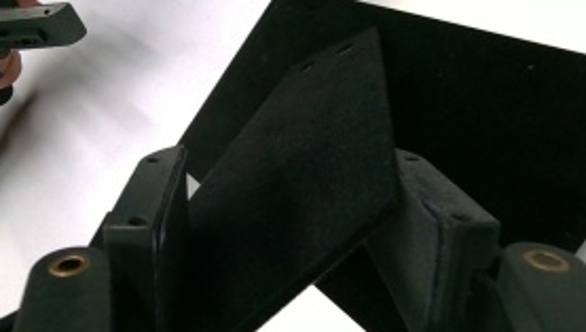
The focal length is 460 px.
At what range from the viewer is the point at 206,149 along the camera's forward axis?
0.688ft

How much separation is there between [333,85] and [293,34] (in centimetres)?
7.4

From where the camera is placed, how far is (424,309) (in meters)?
0.081

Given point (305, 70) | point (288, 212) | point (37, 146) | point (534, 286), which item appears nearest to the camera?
point (534, 286)

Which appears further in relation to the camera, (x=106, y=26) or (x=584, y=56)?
(x=106, y=26)

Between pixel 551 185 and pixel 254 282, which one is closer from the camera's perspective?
pixel 254 282

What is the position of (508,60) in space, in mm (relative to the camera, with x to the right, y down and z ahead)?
(67, -34, 152)

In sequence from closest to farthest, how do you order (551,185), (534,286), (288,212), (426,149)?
(534,286) → (288,212) → (551,185) → (426,149)

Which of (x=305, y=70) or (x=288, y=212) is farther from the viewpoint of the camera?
(x=305, y=70)

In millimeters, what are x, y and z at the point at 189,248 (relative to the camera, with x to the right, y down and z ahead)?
(-21, 17, 93)

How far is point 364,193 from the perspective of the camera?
79 millimetres

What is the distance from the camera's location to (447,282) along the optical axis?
0.076m

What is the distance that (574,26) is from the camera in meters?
0.149

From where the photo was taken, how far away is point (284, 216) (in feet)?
0.281

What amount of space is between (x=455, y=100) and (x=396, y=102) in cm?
1.9

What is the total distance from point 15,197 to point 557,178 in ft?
1.001

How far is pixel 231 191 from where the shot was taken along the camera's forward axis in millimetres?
107

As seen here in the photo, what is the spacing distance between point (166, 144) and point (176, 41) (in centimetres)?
6.9

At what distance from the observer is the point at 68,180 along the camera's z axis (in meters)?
0.268

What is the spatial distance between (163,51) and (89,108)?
0.219ft

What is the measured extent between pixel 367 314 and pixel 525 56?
94mm

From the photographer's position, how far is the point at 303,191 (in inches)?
3.49

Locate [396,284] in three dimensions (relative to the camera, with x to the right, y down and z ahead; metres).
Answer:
(0.020, 0.023, 0.092)
